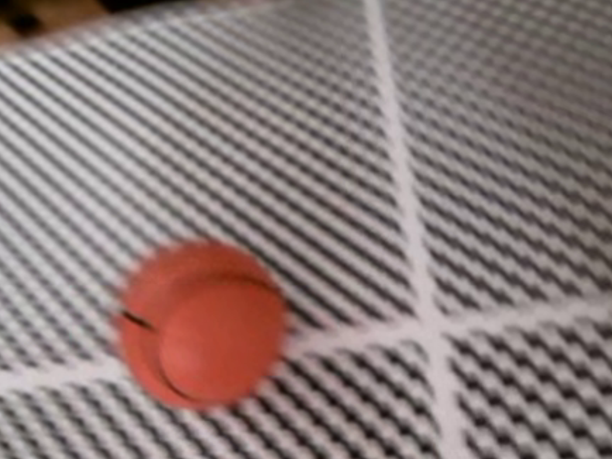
### Out of the basketball at 200,322 and the spot at pixel 250,452, which is closer in?
Between the basketball at 200,322 and the spot at pixel 250,452, the one that comes first in depth is the basketball at 200,322.

### From the camera, how far is the spot at pixel 478,37?
The camera sees the spot at pixel 478,37 at a depth of 0.245 m.

### Ranking the spot at pixel 45,54 and the spot at pixel 10,454 by distance from the camera, which comes out farther?
In this photo, of the spot at pixel 45,54 and the spot at pixel 10,454, the more distant one is the spot at pixel 45,54.

### When you look at this picture and think about how far things are from the camera, which would you say is nearer, the spot at pixel 525,414 or the spot at pixel 435,249?
Between the spot at pixel 525,414 and the spot at pixel 435,249, the one closer to the camera is the spot at pixel 525,414.

### Report the point-to-point distance between the spot at pixel 45,54 and the basketball at 200,322.
The actual distance between the spot at pixel 45,54 and the basketball at 200,322 is close to 0.227 m.

### Give an estimate of the distance between the spot at pixel 250,452 and the spot at pixel 478,37.
Going straight from the spot at pixel 250,452 to the spot at pixel 478,37 covers 0.218 m.

